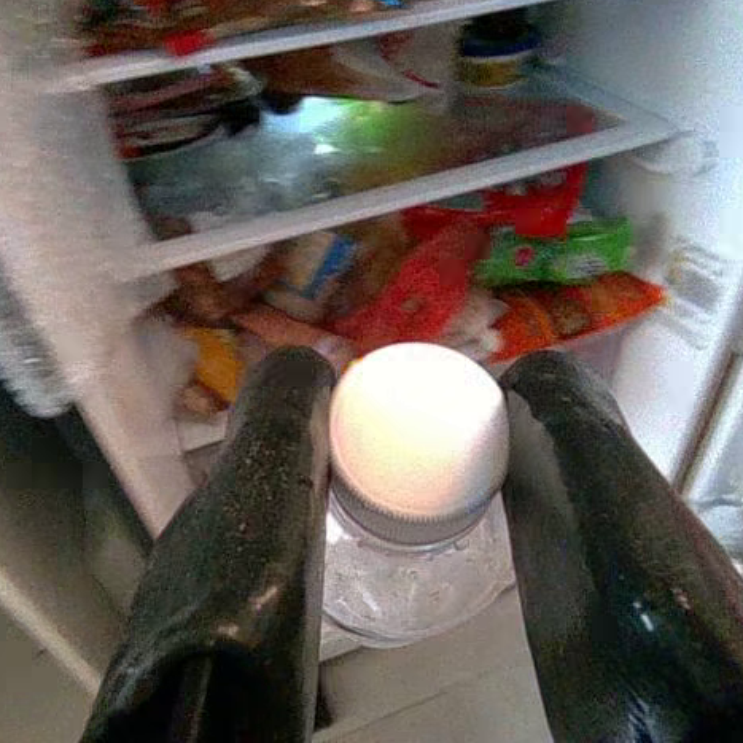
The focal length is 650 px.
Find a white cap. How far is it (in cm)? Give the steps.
Location: (417, 409)
Edges: (419, 344), (419, 543)
Apparent span = 543 - 344 = 199 px
True span ≈ 2.8 cm
Distance from the camera = focal length · true span / apparent span = 650 · 2.8 / 199 = 9.1 cm
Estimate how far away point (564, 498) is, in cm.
6.9
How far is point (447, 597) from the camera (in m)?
0.105
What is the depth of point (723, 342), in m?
0.472
